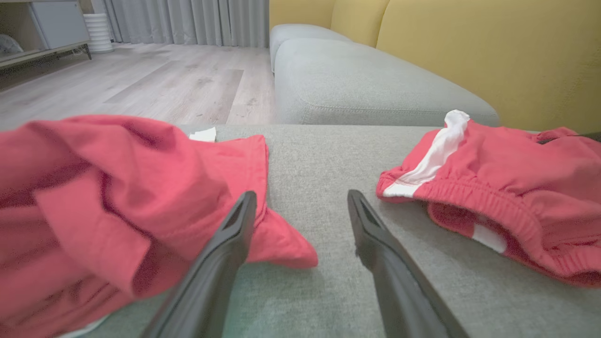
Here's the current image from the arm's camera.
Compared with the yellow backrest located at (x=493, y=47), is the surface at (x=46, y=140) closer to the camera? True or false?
True.
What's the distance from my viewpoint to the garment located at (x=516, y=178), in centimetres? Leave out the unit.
13.0
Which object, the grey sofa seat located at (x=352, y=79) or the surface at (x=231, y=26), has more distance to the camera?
surface at (x=231, y=26)
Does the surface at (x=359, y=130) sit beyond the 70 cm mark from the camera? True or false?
False.
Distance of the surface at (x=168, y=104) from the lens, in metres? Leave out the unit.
1.283
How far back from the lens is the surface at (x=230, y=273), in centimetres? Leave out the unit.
7.3
